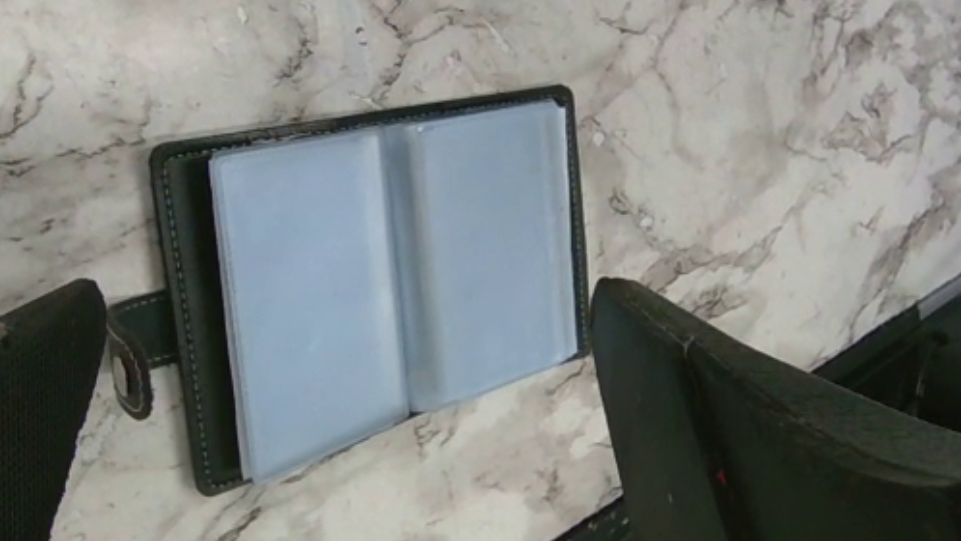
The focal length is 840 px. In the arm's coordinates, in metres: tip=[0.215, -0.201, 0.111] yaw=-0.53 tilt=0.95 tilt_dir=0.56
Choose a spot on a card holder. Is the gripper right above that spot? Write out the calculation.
Card holder: pixel (166, 327)
Where the gripper would land: (169, 241)
Gap right in the image: about 0.001 m
Gap up in the image: about -0.025 m
Image right, in the arm's axes = (cos(yaw), sin(yaw)) = (cos(-0.53), sin(-0.53)) = (0.863, -0.506)
Image up, in the arm's axes = (-sin(yaw), cos(yaw)) = (0.506, 0.863)
Move = gap right * image right + gap up * image up = 0.001 * (0.863, -0.506) + (-0.025) * (0.506, 0.863) = (-0.012, -0.022) m
Goal = tip + move = (0.215, -0.201) + (-0.012, -0.022) = (0.203, -0.223) m
Length of the move = sqrt((-0.012)^2 + (-0.022)^2) = 0.025 m
Lined up (within 0.02 m)? 0.025 >= 0.02, so no
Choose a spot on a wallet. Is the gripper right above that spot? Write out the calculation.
Wallet: pixel (371, 234)
Where the gripper would land: (169, 241)
Gap right in the image: about 0.064 m
Gap up in the image: about -0.002 m
Image right, in the arm's axes = (cos(yaw), sin(yaw)) = (cos(-0.53), sin(-0.53)) = (0.863, -0.506)
Image up, in the arm's axes = (-sin(yaw), cos(yaw)) = (0.506, 0.863)
Move = gap right * image right + gap up * image up = 0.064 * (0.863, -0.506) + (-0.002) * (0.506, 0.863) = (0.054, -0.034) m
Goal = tip + move = (0.215, -0.201) + (0.054, -0.034) = (0.269, -0.235) m
Length of the move = sqrt(0.054^2 + (-0.034)^2) = 0.064 m
Lined up (within 0.02 m)? 0.064 >= 0.02, so no
